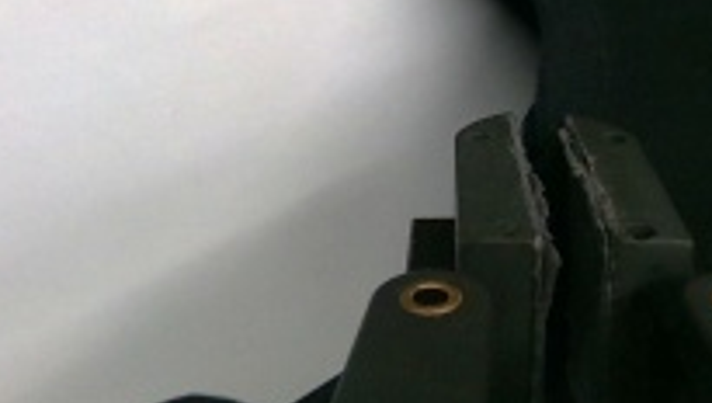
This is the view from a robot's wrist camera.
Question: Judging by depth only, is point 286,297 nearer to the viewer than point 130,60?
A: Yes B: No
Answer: A

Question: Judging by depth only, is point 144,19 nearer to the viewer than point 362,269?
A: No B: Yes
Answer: A

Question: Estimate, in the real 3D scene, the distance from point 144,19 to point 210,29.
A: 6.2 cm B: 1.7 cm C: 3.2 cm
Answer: B

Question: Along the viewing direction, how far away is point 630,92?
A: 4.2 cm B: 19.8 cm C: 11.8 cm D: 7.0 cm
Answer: B

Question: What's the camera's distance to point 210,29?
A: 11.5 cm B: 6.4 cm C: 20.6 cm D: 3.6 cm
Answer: C

